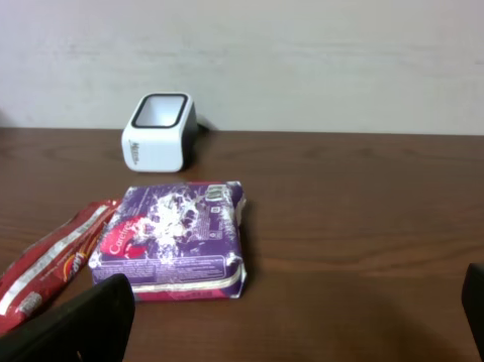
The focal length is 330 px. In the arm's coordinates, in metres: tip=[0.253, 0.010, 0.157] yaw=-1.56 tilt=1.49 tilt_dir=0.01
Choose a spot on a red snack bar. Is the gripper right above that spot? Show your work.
Red snack bar: pixel (55, 257)
Spot straight below the gripper: below the picture
Offset right in the picture ≈ -0.222 m
Offset up in the picture ≈ 0.161 m
Picture right, in the arm's axes = (cos(yaw), sin(yaw)) = (cos(-1.56), sin(-1.56)) = (0.011, -1.000)
Picture up, in the arm's axes = (-sin(yaw), cos(yaw)) = (1.000, 0.011)
Move = offset right × picture right + offset up × picture up = -0.222 × (0.011, -1.000) + 0.161 × (1.000, 0.011) = (0.159, 0.224) m
Target = tip + move = (0.253, 0.010) + (0.159, 0.224) = (0.412, 0.234) m
Length of the move = √(0.159² + 0.224²) = 0.275 m
Lined up (within 0.02 m)? 0.275 ≥ 0.02, so no
